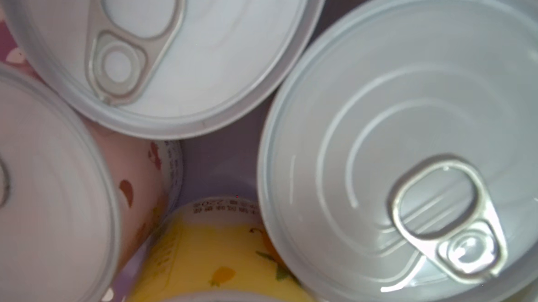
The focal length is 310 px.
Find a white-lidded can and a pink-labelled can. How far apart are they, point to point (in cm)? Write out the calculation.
White-lidded can: pixel (163, 13), depth: about 7.0 cm
Pink-labelled can: pixel (16, 201), depth: about 8.7 cm
Difference across the image: about 6.1 cm
Depth difference = 8.7 - 7.0 = 1.7 cm
Total distance = sqrt(difference across the image^2 + depth difference^2) = sqrt(6.1^2 + 1.7^2) = 6.3 cm
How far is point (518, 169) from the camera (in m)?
0.07
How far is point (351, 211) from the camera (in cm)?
7.8
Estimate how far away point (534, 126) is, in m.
0.07
